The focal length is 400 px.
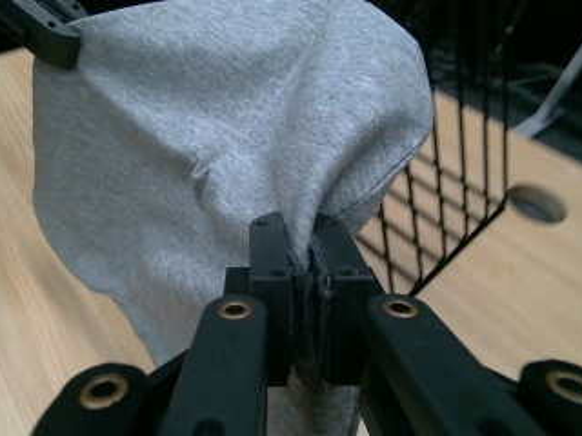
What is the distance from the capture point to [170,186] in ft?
0.562

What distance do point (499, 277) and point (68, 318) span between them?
314 millimetres

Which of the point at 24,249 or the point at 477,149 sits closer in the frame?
the point at 24,249

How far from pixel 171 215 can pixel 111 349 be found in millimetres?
127

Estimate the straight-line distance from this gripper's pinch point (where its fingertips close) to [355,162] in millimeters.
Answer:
30

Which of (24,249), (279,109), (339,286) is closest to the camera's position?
(339,286)

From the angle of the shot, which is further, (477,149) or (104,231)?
(477,149)

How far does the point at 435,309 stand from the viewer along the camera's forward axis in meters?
0.287

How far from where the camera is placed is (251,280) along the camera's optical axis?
0.077 m

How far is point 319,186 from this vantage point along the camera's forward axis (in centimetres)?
10.4

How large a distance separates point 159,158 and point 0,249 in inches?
8.08

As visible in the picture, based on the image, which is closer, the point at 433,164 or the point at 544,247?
the point at 544,247

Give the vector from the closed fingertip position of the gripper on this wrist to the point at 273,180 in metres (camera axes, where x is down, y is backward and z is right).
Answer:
(-0.019, -0.018, -0.006)

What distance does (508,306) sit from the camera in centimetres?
29.6

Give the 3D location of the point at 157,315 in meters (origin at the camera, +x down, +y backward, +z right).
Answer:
(0.048, -0.190, -0.066)

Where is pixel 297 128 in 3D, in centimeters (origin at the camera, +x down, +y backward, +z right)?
(-2.8, -12.6, 0.2)

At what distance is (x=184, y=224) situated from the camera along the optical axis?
169 millimetres

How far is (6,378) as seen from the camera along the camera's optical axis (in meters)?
0.228

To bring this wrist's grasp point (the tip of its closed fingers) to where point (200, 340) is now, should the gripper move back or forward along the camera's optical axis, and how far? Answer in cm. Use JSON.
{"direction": "back", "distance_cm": 5.3}

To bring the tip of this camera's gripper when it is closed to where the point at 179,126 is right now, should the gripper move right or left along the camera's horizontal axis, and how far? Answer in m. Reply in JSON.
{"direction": "left", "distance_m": 0.048}

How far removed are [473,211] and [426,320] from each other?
319mm

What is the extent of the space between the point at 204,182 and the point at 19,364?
0.619 feet

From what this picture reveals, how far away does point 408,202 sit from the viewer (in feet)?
1.169

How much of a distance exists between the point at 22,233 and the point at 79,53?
0.190 m

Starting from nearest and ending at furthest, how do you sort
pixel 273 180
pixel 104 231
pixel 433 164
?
pixel 273 180 < pixel 104 231 < pixel 433 164

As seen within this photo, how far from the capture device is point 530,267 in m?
0.321

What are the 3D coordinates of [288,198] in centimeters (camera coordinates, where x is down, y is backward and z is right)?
(-0.5, -11.2, -0.1)
